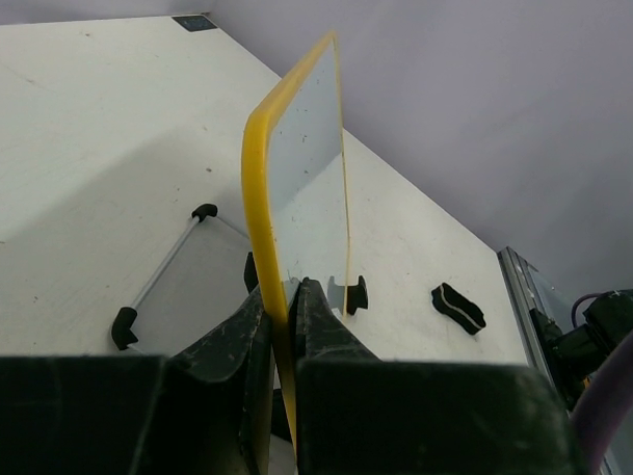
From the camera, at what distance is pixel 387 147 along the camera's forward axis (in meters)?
0.802

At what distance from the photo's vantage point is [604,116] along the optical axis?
0.705m

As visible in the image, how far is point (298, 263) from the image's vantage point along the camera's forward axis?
5.27 inches

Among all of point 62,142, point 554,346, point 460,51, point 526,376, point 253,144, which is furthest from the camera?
point 460,51

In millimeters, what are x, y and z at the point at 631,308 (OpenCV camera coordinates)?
(422, 95, 554)

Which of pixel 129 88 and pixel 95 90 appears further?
pixel 129 88

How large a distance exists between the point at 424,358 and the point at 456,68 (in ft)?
1.722

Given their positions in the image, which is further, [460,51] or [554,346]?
[460,51]

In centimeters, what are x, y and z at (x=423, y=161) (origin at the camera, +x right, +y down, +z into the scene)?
(20.8, -14.7, 80.3)

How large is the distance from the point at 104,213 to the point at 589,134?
783 mm

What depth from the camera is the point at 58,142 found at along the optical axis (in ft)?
0.990

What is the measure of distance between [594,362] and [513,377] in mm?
690

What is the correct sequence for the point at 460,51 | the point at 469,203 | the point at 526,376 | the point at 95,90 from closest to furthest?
the point at 526,376, the point at 95,90, the point at 460,51, the point at 469,203

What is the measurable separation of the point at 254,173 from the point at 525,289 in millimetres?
798

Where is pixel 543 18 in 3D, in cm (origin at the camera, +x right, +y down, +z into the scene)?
(35.7, -34.6, 65.4)

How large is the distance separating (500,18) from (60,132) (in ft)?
2.186

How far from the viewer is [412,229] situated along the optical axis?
0.622 meters

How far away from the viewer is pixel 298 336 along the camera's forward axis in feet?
0.300

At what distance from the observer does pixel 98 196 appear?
29.2cm

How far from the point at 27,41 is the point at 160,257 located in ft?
0.815

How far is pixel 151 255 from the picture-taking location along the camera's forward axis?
287mm

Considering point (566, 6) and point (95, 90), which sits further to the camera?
point (566, 6)

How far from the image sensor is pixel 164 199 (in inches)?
13.12
